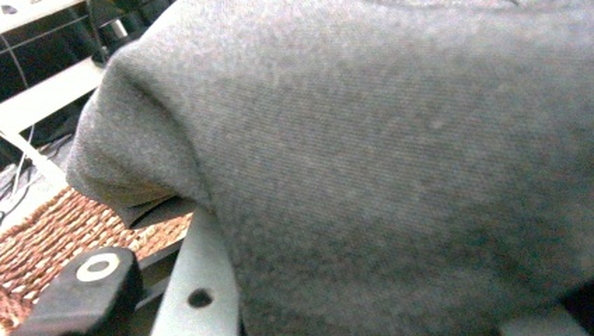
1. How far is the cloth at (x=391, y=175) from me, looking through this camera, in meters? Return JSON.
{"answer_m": 0.055}
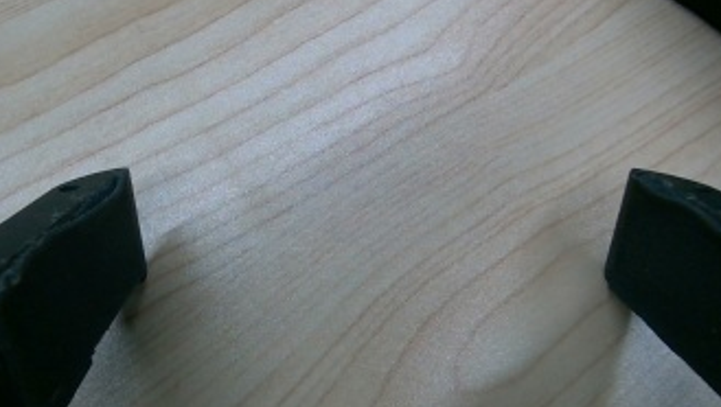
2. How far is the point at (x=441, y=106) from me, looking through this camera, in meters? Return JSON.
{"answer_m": 0.113}
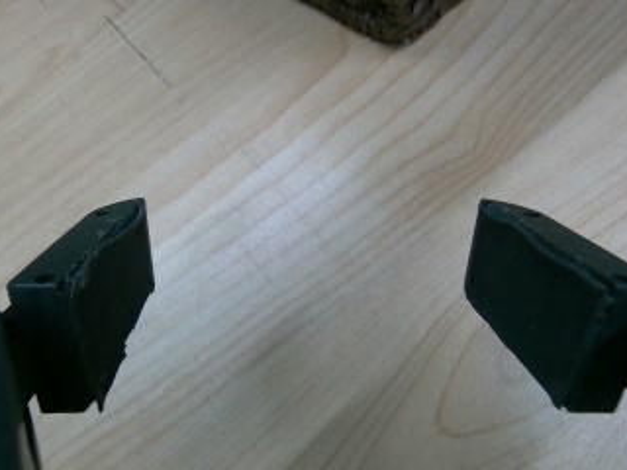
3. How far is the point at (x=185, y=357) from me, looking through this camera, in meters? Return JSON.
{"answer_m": 0.132}
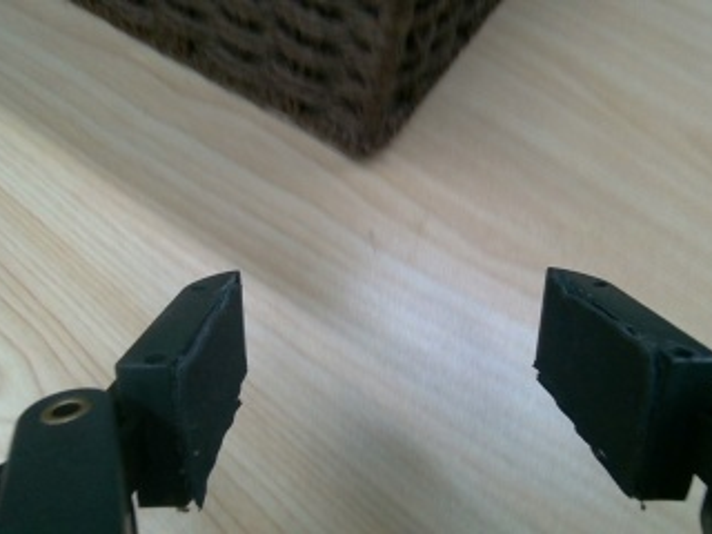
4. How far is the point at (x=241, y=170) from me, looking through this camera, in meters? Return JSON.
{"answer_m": 0.175}
